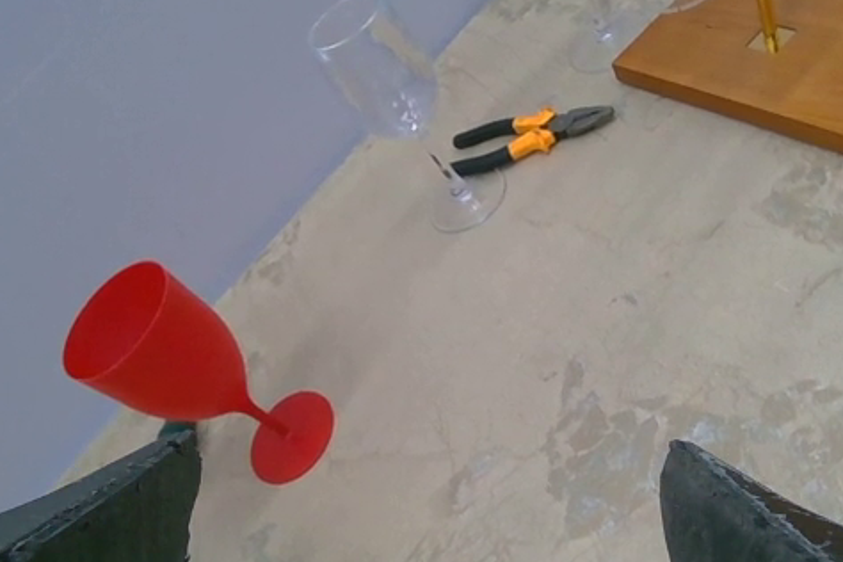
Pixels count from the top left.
Input: sideways offset the red goblet at (x=152, y=353) vs gripper
Give it in mm.
Output: Left 170 mm
Input: Along the gripper's pointing direction, how far is the fingertip plane from the red goblet at (x=152, y=353) (mm)?
Output: 196 mm
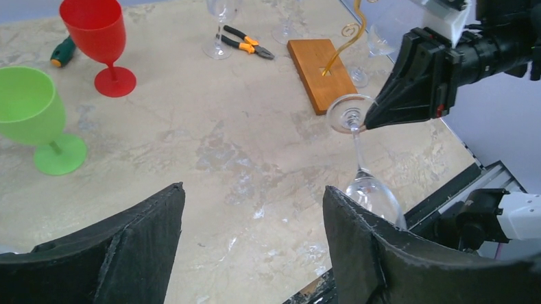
Input: sideways offset the green goblet at (x=18, y=100) vs gripper
Give it in mm.
Output: Left 327 mm
Input: Along the gripper's pointing direction, how far is the fingertip plane from the green goblet at (x=18, y=100) (mm)?
Output: 221 mm
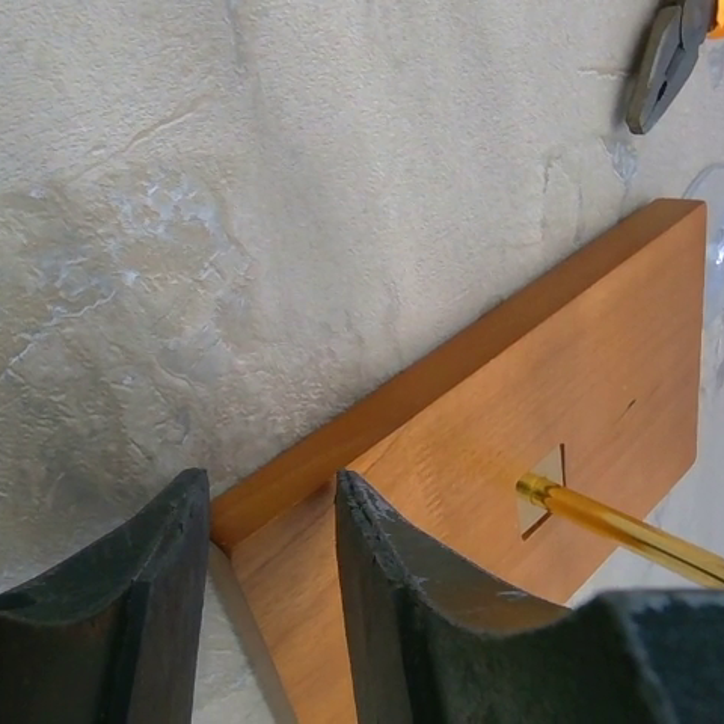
Input: sideways offset the pliers at (x=662, y=68) vs gripper
Give it in mm.
Output: Right 126 mm
Input: Along the gripper's pointing direction, how far is the fingertip plane from the pliers at (x=662, y=68) (mm)?
Output: 133 mm
